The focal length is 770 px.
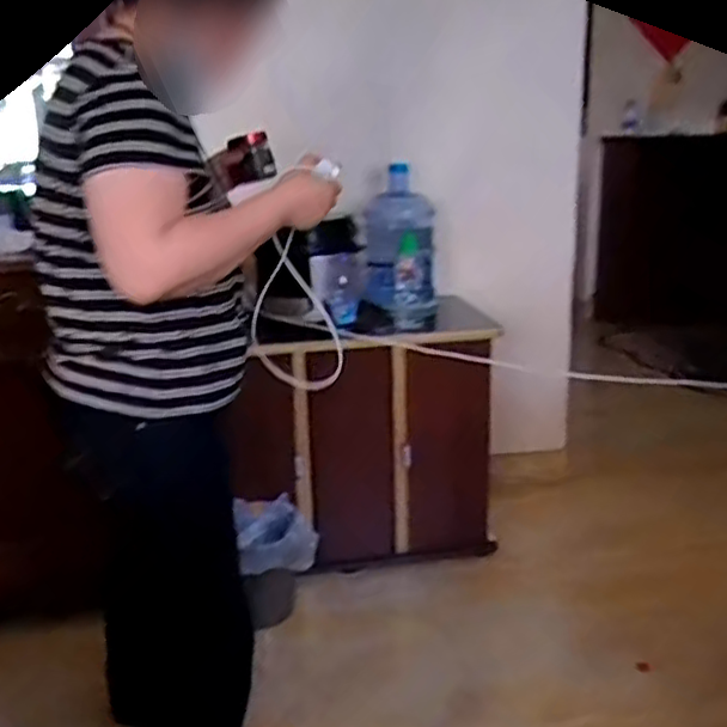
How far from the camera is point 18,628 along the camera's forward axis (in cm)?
170.1

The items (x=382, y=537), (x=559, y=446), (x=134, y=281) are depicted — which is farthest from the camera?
(x=559, y=446)

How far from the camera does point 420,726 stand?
1.525 metres

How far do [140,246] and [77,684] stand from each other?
1.241m

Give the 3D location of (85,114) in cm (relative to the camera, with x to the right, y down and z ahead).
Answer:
(-32.6, -29.2, 90.1)

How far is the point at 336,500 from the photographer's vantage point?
74.22 inches

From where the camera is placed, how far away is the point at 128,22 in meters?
0.929

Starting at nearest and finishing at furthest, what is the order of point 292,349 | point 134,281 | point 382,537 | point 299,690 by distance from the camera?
point 134,281 < point 299,690 < point 292,349 < point 382,537

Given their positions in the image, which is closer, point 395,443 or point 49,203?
point 49,203

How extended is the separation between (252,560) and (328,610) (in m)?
0.286

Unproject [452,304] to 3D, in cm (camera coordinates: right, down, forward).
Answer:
(22.3, -14.8, 192.4)

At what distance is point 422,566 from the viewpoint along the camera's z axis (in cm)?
197.6

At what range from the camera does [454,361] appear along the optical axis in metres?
1.653

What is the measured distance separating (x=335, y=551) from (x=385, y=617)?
20.7 cm

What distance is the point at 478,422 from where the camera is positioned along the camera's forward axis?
1.798 meters

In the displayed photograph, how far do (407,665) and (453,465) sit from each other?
480 mm

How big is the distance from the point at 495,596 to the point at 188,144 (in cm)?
145.4

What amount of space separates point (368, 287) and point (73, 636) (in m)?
1.036

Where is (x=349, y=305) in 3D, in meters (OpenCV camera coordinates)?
(-0.031, -0.132, 1.747)

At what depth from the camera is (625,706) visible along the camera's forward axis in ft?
5.333

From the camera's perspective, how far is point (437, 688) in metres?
1.553

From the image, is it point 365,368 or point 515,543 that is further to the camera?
point 515,543

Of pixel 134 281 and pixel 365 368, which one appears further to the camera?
pixel 365 368
